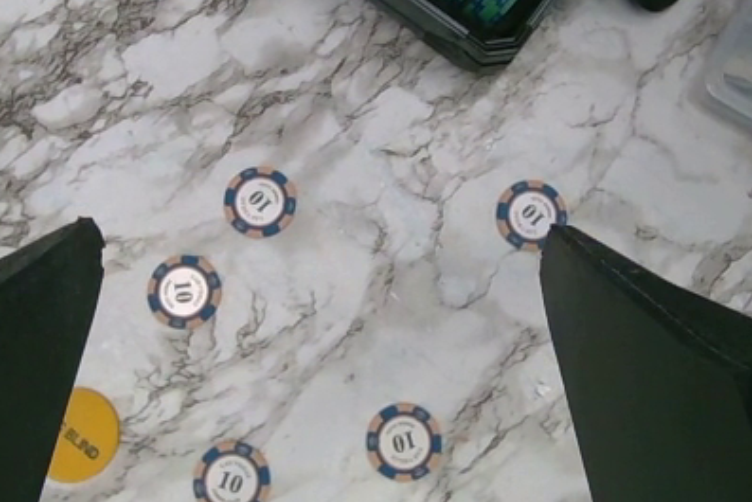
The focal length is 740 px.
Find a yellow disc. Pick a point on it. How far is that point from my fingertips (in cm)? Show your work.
Where the fingertips would meet: at (319, 244), depth ≈ 14.9 cm
Yellow disc: at (88, 444), depth ≈ 38.9 cm
Ahead = object depth - fingertip depth = 38.9 - 14.9 = 24.0 cm
Right of the fingertips ≈ -13.3 cm
Down from the fingertips ≈ 13.6 cm
Total distance = sqrt(ahead^2 + right^2 + down^2) = sqrt(24.0^2 + (-13.3)^2 + 13.6^2) = 30.6 cm
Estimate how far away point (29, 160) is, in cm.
42.1
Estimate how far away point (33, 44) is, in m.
0.435
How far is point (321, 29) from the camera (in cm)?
44.2
